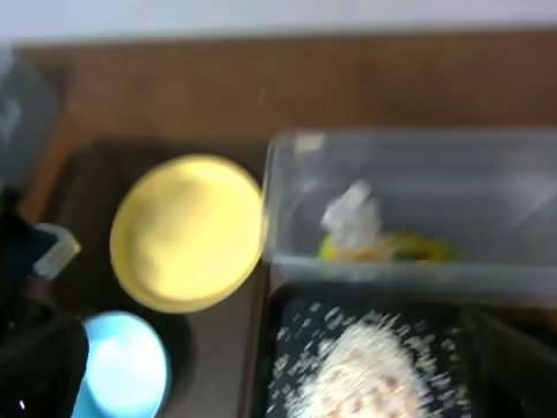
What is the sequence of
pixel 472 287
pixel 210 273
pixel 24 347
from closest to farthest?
1. pixel 24 347
2. pixel 472 287
3. pixel 210 273

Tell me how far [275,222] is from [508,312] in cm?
24.4

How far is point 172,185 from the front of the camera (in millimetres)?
477

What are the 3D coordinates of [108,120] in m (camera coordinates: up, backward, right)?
(0.132, -0.548, -0.254)

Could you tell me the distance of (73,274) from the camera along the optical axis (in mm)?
443

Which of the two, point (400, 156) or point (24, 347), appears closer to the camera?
point (24, 347)

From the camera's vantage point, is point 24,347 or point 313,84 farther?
point 313,84

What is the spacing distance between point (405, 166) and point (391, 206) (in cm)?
5.1

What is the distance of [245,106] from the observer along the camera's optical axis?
531mm

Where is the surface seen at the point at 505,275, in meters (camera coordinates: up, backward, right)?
(-0.057, -0.329, 0.194)

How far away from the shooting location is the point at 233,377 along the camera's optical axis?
37.8 centimetres

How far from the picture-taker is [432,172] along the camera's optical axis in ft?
1.381

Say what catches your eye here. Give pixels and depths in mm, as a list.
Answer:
- crumpled white tissue (352, 215): 393 mm
- green-and-orange snack wrapper (392, 246): 397 mm

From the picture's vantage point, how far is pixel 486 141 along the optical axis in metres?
0.362

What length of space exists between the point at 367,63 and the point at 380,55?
2.4 centimetres

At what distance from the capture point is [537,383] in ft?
0.236

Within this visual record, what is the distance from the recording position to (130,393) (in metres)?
0.379

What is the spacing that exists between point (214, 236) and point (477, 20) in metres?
0.481
